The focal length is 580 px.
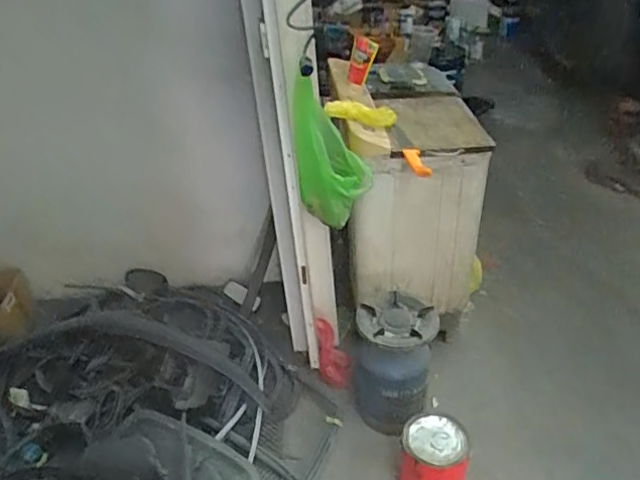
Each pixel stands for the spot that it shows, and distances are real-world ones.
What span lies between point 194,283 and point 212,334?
30.1 cm

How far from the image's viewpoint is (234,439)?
1613 millimetres

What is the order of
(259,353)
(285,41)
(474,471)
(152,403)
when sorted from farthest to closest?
(259,353)
(152,403)
(474,471)
(285,41)

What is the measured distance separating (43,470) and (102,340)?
42.7 cm

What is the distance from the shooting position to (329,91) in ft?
5.946

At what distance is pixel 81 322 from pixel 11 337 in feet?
0.725

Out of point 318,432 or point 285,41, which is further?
point 318,432

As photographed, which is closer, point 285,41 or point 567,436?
point 285,41

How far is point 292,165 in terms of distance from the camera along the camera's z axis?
1.408 meters

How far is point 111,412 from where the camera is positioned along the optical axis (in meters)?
1.601

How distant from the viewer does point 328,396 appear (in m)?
1.742

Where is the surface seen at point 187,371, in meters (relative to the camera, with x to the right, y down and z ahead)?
(-0.383, 0.382, 1.687)

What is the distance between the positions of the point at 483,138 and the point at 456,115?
105 mm

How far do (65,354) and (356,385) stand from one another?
36.80 inches

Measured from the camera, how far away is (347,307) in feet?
6.522

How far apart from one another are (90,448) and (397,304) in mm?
903

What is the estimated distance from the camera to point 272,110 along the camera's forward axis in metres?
1.316

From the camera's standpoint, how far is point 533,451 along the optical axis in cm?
167.5

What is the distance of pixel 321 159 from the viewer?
55.71 inches

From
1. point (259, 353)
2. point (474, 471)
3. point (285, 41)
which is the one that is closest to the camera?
point (285, 41)

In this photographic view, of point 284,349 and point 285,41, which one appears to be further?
point 284,349

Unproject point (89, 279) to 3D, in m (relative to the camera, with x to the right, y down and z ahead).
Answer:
(-0.889, 0.153, 2.239)

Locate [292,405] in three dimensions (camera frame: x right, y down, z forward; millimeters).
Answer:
(-80, 485, 1701)
